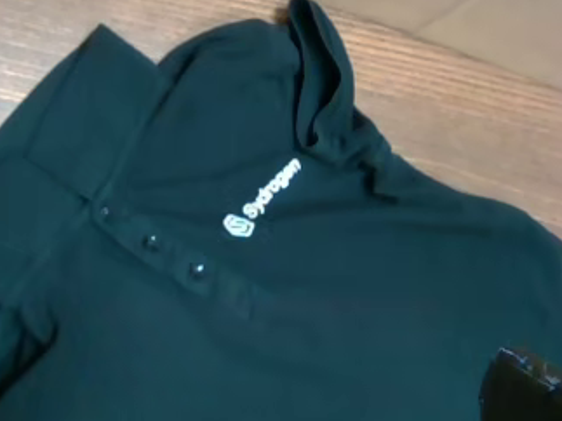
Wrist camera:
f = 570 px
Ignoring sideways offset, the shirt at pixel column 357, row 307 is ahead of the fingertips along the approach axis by 28.9 centimeters.
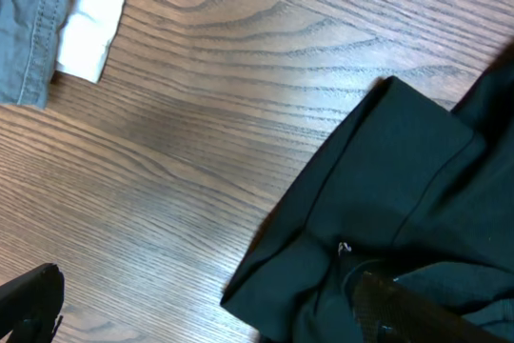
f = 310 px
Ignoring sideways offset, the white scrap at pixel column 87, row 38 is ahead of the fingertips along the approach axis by 14.7 centimeters.
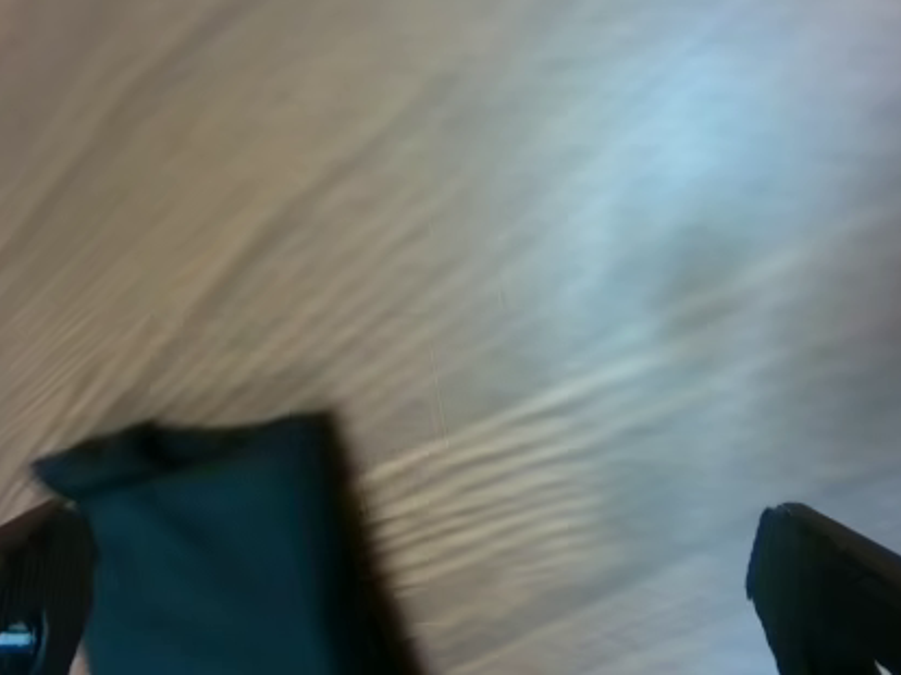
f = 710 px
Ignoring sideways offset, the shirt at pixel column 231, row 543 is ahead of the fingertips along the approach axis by 15.6 centimeters.
